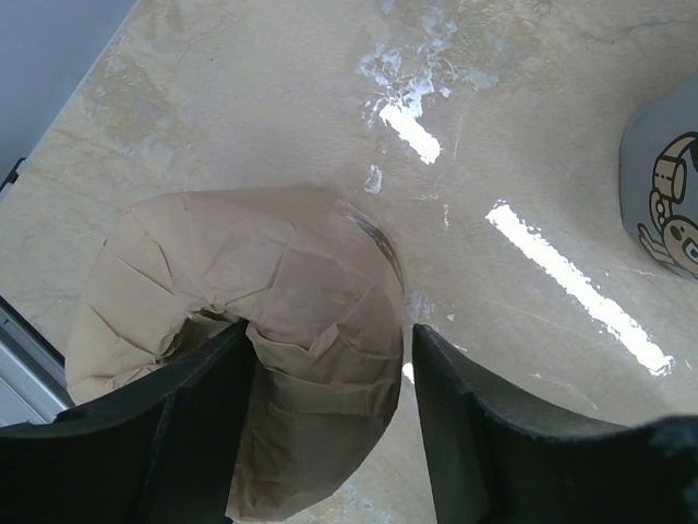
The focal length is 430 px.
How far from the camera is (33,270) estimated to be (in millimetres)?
264

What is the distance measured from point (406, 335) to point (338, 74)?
0.473 ft

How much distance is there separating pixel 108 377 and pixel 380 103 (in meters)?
0.18

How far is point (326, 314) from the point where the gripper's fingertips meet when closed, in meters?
0.03

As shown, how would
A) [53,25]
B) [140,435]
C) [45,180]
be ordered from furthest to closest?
[45,180] > [53,25] > [140,435]

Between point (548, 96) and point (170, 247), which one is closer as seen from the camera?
point (170, 247)

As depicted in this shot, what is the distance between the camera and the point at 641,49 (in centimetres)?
20.2

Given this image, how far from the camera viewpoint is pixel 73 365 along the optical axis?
12.8 cm

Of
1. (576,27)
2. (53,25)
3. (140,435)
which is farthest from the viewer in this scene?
(53,25)

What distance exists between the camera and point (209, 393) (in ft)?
0.34

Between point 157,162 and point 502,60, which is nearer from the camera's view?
point 502,60

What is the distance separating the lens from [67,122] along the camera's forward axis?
0.25 meters

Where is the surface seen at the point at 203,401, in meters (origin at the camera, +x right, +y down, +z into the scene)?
(-0.036, 0.032, 0.099)

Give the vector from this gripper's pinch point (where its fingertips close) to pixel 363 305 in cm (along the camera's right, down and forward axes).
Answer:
(1.0, -1.3, -2.8)

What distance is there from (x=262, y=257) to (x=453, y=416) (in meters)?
0.06

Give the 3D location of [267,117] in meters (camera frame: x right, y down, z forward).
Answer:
(-0.048, -0.081, 0.232)

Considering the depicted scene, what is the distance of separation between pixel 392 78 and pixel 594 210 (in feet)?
0.41

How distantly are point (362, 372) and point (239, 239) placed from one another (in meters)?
0.05

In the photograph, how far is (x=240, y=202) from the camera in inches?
4.89

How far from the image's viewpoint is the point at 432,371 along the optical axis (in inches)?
4.56

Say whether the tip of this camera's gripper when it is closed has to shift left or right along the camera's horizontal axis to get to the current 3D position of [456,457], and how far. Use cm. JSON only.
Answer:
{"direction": "right", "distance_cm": 3.0}

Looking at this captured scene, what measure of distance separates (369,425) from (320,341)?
3.1cm

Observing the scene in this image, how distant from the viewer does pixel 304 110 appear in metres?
0.23

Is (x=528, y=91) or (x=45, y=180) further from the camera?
(x=45, y=180)

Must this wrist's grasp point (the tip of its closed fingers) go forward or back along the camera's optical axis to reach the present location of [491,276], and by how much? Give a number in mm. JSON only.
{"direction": "forward", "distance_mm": 75}

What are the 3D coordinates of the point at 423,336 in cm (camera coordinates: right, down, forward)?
(2.1, 2.2, 13.2)

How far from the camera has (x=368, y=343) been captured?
4.77 inches
